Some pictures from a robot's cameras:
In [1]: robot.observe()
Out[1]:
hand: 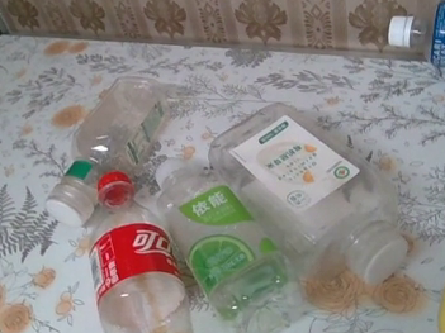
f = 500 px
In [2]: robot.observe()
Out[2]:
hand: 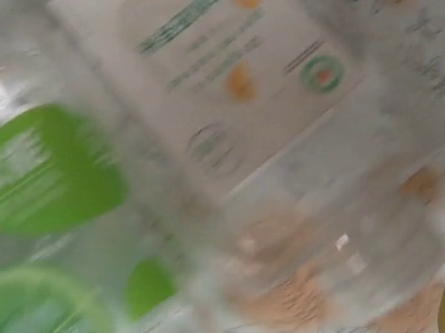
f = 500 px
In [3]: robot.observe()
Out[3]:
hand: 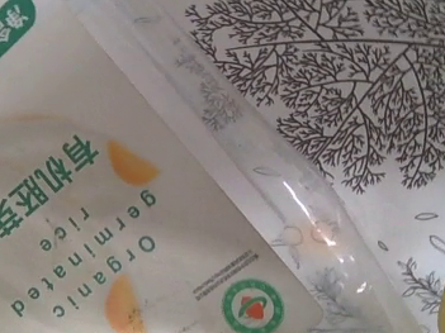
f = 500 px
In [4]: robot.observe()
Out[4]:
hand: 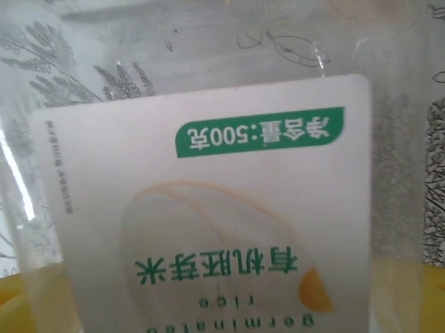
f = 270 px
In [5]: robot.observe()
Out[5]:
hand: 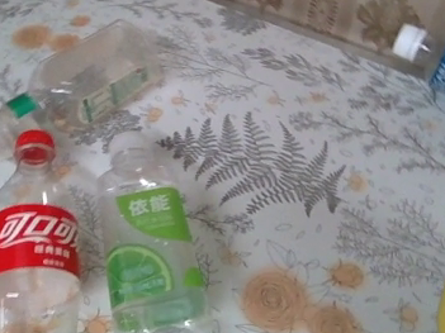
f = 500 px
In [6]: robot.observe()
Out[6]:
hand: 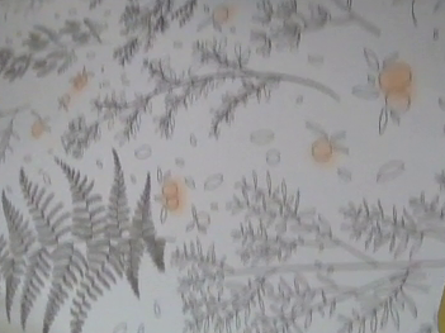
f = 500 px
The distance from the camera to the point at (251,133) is 23.6 centimeters.
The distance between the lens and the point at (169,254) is 24.8 centimeters.
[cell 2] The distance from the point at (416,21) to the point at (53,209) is 15.6 centimeters.
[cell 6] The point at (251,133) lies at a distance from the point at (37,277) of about 15.1 centimeters.
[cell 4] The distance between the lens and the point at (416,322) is 6.9 centimeters.
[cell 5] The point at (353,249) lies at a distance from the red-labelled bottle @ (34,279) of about 22.2 centimeters.
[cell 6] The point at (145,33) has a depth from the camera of 27.2 centimeters.
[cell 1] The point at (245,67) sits 57.0 centimeters from the camera.
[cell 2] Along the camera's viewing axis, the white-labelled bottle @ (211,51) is 15.1 centimeters out.
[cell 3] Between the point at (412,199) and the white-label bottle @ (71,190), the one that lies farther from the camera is the point at (412,199).
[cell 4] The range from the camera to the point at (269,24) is 9.3 centimeters.
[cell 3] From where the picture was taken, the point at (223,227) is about 9.3 centimeters away.
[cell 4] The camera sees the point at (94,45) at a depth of 9.5 centimeters.
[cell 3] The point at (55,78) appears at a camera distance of 8.8 centimeters.
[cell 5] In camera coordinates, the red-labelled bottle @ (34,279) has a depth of 29.6 centimeters.
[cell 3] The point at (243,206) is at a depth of 14.4 centimeters.
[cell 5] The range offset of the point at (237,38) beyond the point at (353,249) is 13.7 centimeters.
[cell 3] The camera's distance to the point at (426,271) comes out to 14.6 centimeters.
